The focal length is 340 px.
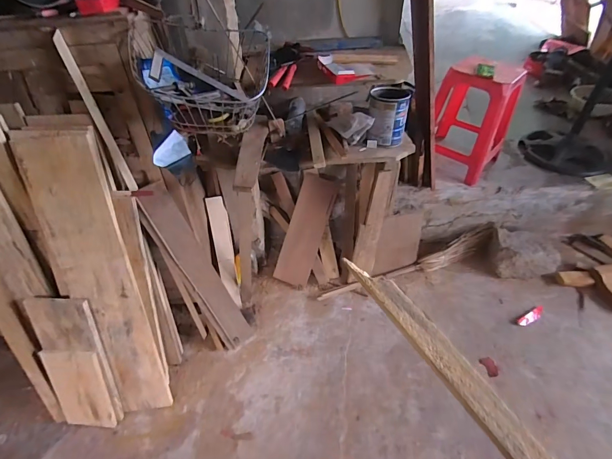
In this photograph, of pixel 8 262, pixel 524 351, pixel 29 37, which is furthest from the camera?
pixel 524 351

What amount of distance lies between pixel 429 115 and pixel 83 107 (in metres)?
1.197

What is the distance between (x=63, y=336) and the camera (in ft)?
3.724

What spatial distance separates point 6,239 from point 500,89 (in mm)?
1878

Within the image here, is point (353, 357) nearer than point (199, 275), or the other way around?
point (199, 275)

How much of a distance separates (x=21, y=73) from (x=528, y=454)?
1.330 m

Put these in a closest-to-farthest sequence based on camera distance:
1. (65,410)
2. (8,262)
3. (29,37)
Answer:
(29,37)
(8,262)
(65,410)

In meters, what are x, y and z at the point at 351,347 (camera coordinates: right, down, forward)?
(0.195, 0.506, 1.483)

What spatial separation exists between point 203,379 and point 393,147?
1171mm

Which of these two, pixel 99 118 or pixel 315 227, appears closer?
pixel 99 118

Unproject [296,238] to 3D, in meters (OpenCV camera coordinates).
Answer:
(-0.045, 0.043, 1.670)

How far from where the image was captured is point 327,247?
168.9cm

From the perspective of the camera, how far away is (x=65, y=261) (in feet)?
3.452

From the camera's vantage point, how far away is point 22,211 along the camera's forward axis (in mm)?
1018

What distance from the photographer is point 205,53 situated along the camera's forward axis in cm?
100.7

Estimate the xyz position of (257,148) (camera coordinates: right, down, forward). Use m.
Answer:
(-0.154, -0.260, 1.103)

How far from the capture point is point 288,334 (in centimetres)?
151.7

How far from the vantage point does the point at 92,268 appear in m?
1.072

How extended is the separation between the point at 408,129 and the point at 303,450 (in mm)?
1316

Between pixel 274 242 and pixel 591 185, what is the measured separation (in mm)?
1668

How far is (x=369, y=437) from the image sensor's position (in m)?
1.234

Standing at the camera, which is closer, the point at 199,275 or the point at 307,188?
the point at 199,275

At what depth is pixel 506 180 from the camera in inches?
69.40
